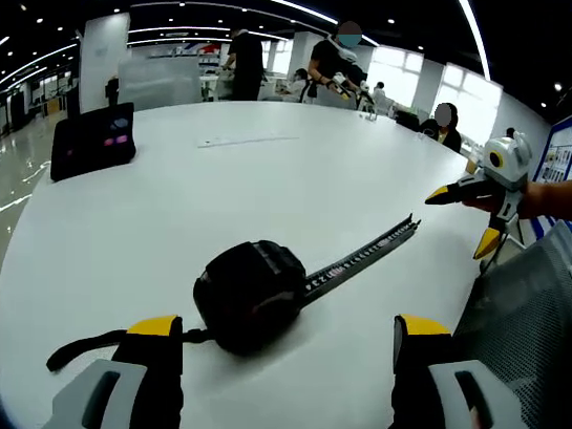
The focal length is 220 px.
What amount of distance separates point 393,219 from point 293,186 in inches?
7.69

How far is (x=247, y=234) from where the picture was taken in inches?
11.49

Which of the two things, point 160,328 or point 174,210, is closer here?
point 160,328

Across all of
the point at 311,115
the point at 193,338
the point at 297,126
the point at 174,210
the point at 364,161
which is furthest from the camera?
the point at 311,115

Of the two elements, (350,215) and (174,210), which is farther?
(350,215)

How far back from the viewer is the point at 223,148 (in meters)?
0.514

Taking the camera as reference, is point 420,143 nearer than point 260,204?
No

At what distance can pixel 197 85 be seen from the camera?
983mm

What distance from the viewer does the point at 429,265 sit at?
0.940 feet

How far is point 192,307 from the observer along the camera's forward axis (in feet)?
0.643

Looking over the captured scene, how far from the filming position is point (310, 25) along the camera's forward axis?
4.236 meters

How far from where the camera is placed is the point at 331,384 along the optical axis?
15.3 centimetres

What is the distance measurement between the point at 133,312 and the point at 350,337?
0.736ft

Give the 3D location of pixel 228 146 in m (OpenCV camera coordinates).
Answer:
(-0.147, -0.172, 0.533)

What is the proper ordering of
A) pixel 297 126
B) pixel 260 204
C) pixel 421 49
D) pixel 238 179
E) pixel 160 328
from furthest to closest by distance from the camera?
pixel 421 49 > pixel 297 126 > pixel 238 179 > pixel 260 204 > pixel 160 328

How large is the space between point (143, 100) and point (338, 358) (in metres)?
1.226

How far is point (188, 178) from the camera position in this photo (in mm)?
382

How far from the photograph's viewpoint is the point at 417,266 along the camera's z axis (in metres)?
0.281

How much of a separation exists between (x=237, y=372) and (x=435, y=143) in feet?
6.062

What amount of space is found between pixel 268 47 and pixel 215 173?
7454mm

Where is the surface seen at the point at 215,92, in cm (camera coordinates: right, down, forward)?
(-99.5, -168.9, 265.9)

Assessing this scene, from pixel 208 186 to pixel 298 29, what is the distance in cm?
681.5

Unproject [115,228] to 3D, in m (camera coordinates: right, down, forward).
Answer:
(-0.251, 0.019, 0.258)
